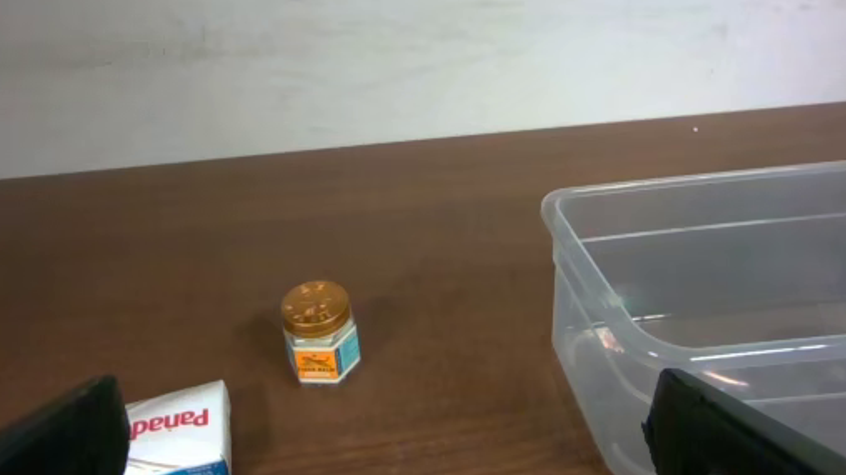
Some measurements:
Q1. The container located at column 741, row 275, relative to the gripper: left side or right side? Format: JSON
A1. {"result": "right"}

Q2. Is the jar located at column 315, row 305 within a radius of 300 millimetres around the gripper fingertips? Format: JSON
A2. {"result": true}

Q3. Along the approach vector, what's the offset from the TCP to the container located at column 741, row 275 (mm)? Format: JSON
A3. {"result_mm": 204}

